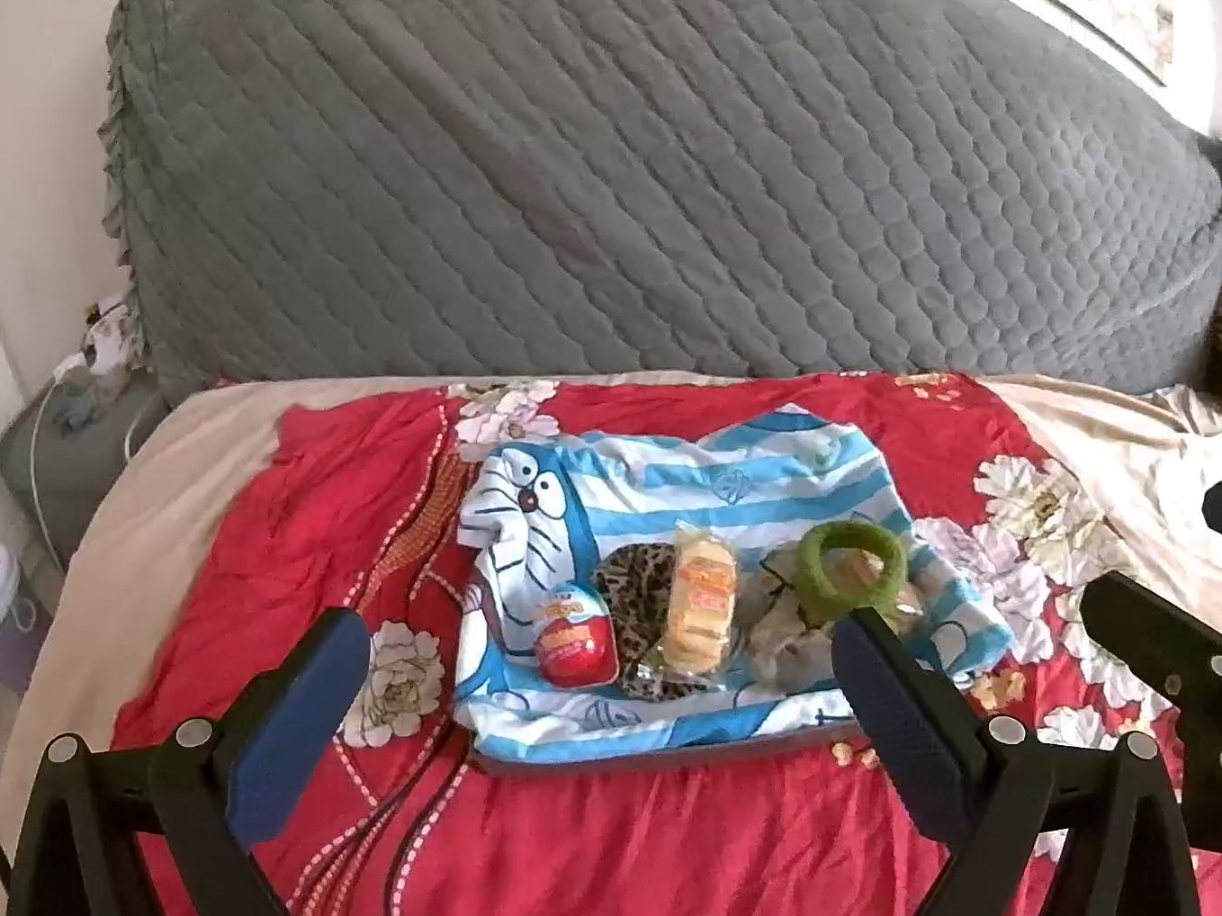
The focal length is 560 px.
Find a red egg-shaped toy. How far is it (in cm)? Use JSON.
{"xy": [576, 646], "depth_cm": 29.6}
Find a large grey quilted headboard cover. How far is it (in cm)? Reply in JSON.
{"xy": [660, 176], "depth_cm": 53.7}
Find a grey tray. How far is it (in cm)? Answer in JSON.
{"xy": [660, 757], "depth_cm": 25.9}
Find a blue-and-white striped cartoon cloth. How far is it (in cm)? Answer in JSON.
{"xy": [705, 482], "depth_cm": 42.1}
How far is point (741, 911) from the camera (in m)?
0.205
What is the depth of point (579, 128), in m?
0.505
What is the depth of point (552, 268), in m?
0.576
